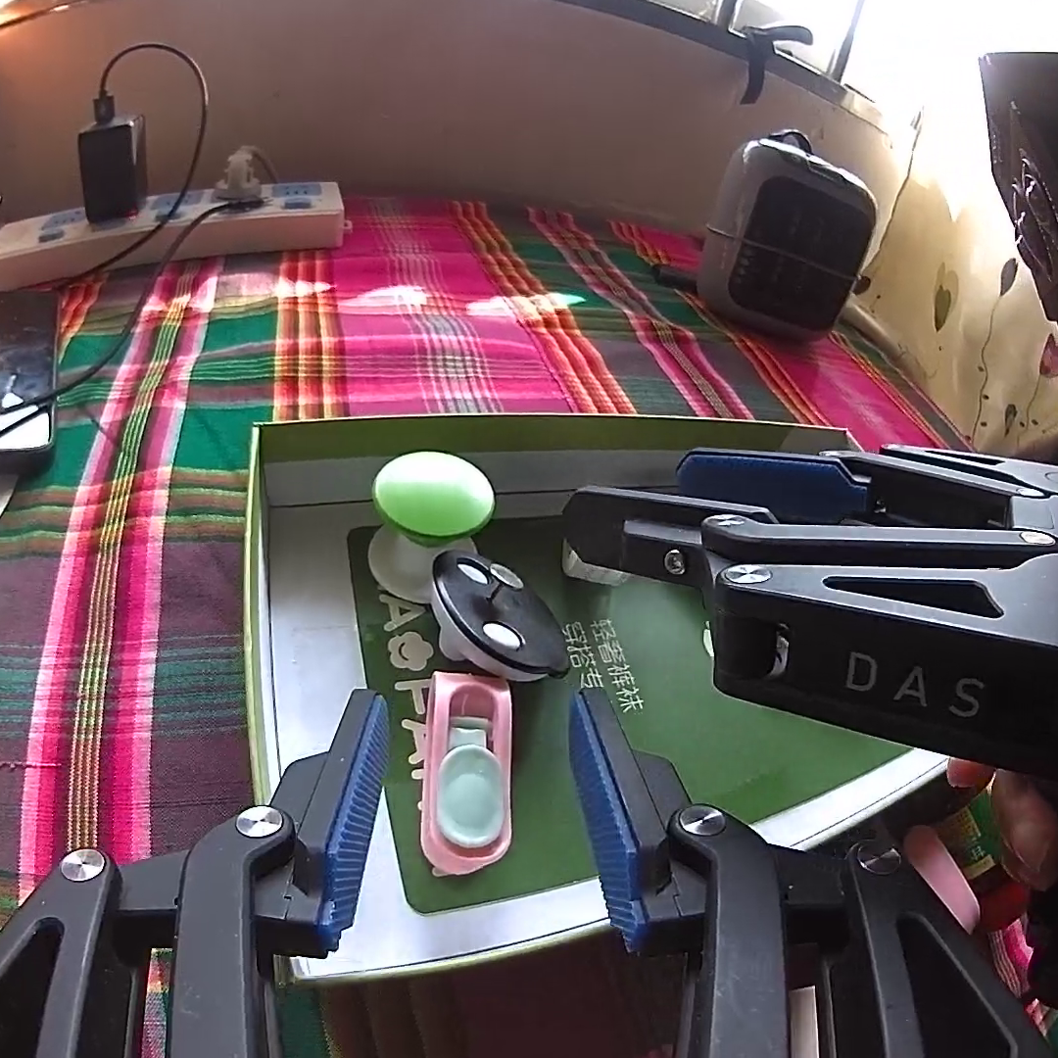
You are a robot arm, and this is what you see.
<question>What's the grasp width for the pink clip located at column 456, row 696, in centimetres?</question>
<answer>Approximately 1.9 centimetres.</answer>
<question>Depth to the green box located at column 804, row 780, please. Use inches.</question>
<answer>Approximately 6.2 inches.</answer>
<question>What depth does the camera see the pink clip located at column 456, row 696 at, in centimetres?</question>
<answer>Approximately 13.9 centimetres.</answer>
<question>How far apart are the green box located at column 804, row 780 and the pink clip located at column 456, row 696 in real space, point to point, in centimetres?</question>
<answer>Approximately 11.4 centimetres.</answer>
